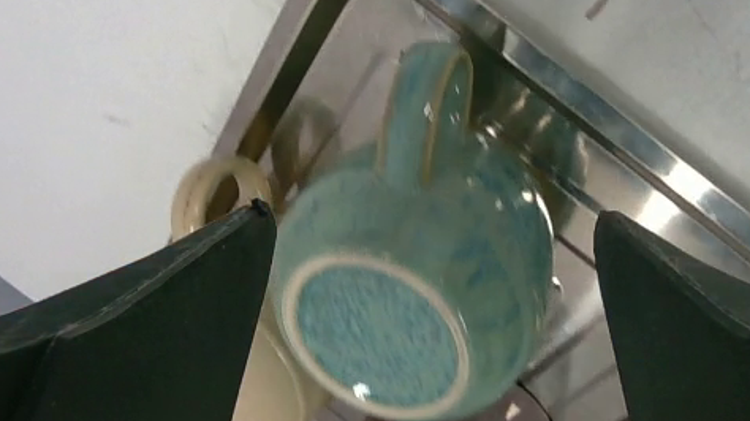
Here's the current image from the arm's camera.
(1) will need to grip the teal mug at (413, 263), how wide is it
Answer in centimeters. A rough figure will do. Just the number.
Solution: 9
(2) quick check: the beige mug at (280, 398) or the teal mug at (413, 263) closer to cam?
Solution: teal mug
